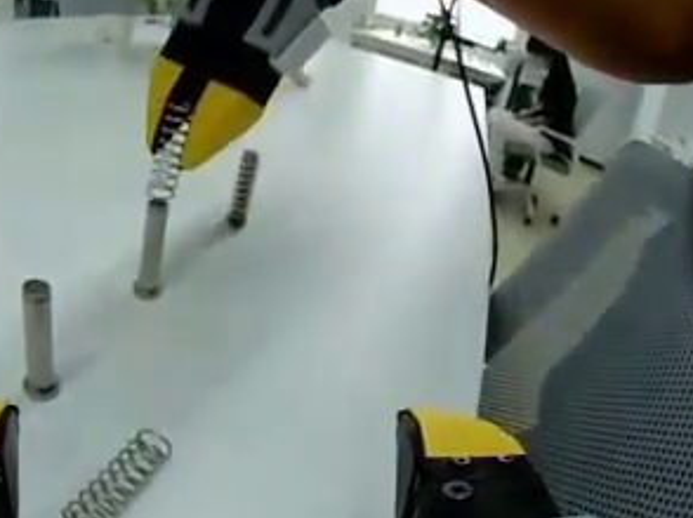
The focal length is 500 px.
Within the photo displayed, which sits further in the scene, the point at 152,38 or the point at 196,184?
the point at 152,38

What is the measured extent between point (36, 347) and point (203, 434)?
8.0 centimetres

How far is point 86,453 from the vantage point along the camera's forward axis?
0.170 meters

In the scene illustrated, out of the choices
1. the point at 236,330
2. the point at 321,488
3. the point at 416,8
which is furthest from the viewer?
the point at 416,8

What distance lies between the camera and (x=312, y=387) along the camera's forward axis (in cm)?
25.0

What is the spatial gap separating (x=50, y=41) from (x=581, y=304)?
100.6 centimetres

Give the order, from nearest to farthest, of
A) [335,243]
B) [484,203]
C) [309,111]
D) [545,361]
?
[545,361]
[335,243]
[484,203]
[309,111]

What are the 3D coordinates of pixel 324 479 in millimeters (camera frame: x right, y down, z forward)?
(-5, 96, 203)

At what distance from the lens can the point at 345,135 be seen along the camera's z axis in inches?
26.73

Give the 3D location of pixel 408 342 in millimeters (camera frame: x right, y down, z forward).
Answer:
(40, 52, 307)

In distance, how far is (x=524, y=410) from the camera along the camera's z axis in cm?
28.6

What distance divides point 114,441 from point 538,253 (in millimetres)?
326

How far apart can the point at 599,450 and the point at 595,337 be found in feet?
0.273

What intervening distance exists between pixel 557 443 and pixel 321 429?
12.9 centimetres

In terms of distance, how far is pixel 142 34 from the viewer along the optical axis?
106.6cm

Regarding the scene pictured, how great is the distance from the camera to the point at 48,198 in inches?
12.51

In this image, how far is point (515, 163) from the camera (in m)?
3.479

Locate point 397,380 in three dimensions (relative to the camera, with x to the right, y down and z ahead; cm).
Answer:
(3.0, 6.8, 27.4)

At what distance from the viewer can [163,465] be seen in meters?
0.182

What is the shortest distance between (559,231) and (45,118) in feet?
1.693

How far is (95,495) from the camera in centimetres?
15.3

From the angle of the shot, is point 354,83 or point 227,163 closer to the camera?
point 227,163
